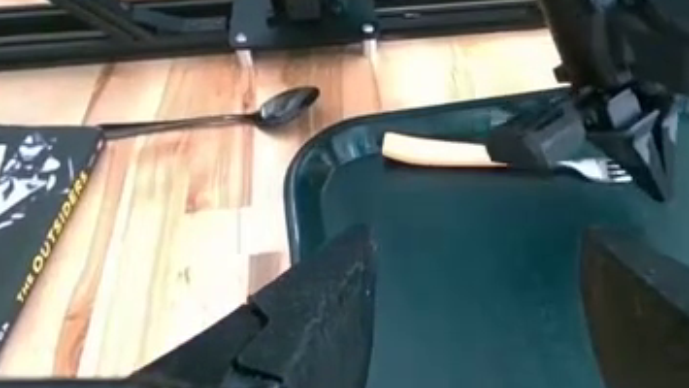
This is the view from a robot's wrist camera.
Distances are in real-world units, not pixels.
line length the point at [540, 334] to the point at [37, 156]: 351 millimeters.
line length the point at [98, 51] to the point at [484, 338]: 397 millimeters.
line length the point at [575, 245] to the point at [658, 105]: 100 millimeters.
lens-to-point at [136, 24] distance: 533 millimeters.
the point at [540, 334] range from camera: 347 millimeters.
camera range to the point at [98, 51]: 544 millimeters.
